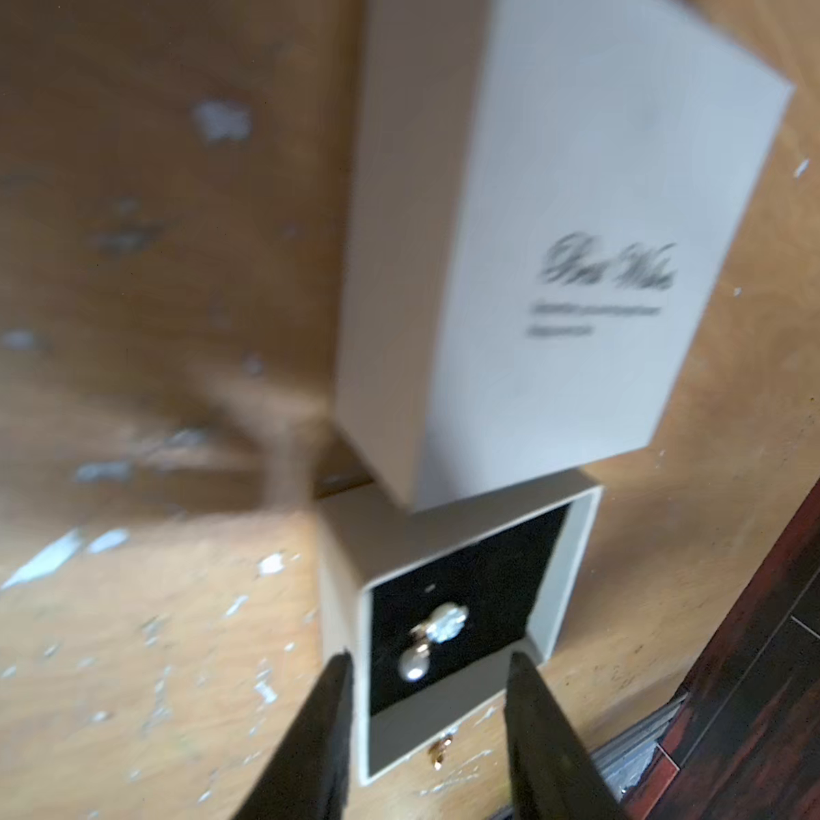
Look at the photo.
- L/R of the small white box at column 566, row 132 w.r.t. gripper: right
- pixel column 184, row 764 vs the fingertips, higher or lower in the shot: lower
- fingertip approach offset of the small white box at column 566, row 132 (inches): 0.6
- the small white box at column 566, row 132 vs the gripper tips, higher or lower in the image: higher
